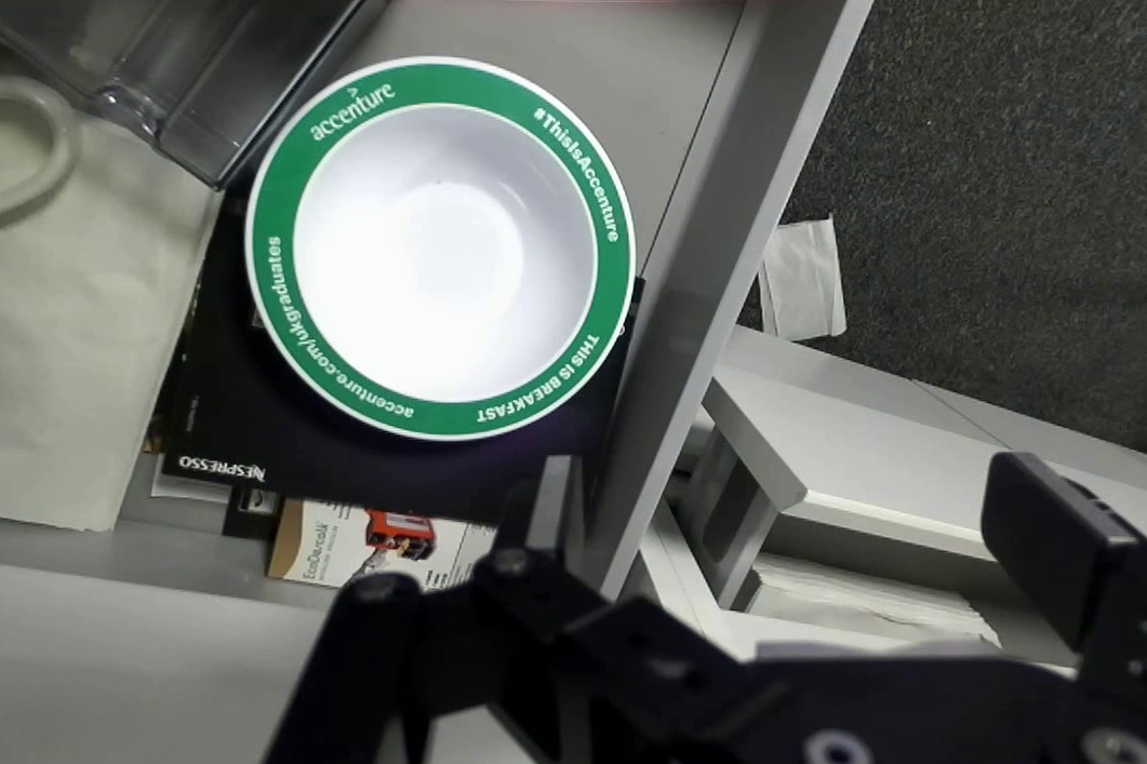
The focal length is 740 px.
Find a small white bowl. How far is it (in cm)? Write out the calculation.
Position in the image: (443, 225)
Endpoints: (249, 248), (632, 248)
Size in the image = 632 − 249 = 383 px
Real size ≈ 16.3 cm
Depth = focal length × real size / size in the image = 740 × 16.3 / 383 = 31.5 cm
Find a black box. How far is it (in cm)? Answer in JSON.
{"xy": [261, 436], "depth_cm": 35.7}
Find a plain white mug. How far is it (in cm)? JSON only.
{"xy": [35, 95], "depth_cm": 28.3}
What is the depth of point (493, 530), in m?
0.41
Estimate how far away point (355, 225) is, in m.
0.32
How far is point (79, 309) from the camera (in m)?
0.33
